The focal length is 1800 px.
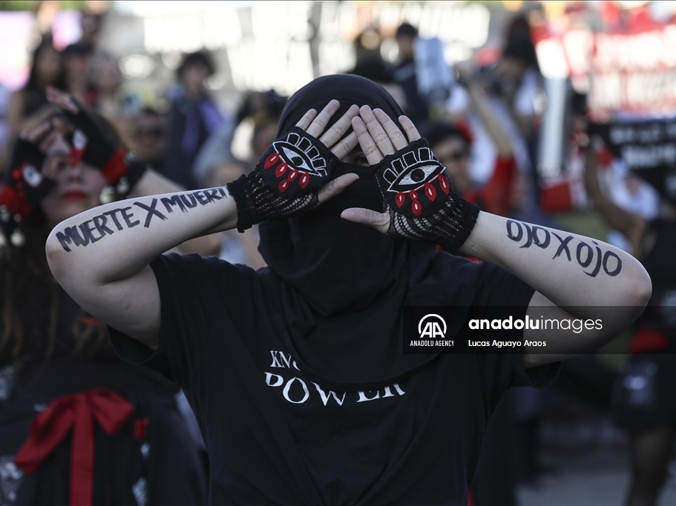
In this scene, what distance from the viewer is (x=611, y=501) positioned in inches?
504

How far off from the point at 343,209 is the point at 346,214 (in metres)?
0.24

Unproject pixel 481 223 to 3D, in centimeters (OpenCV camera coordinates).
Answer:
(36, -7, 444)

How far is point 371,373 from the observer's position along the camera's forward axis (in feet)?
14.1

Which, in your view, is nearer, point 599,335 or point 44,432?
point 599,335

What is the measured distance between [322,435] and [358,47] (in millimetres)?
11372

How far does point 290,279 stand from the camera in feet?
14.5

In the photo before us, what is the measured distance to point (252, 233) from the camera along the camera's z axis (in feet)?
34.4

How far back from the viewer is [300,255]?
14.7 ft

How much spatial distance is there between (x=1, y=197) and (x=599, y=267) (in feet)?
8.28

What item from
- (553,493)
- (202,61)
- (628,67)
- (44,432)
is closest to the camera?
(44,432)

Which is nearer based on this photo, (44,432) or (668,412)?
(44,432)

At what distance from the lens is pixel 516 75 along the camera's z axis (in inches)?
577

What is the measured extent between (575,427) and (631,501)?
561 centimetres

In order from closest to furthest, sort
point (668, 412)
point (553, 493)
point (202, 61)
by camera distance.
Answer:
point (668, 412) → point (553, 493) → point (202, 61)

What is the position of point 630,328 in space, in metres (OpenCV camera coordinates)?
(2.01, 0.52, 12.37)

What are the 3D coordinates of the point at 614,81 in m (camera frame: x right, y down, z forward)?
(3.78, -2.34, 24.61)

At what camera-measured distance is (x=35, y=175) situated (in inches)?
245

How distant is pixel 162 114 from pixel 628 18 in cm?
1222

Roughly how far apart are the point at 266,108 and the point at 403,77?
284 cm

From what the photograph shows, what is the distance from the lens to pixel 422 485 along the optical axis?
424cm

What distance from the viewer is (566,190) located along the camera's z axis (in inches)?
623

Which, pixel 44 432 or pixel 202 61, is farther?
pixel 202 61
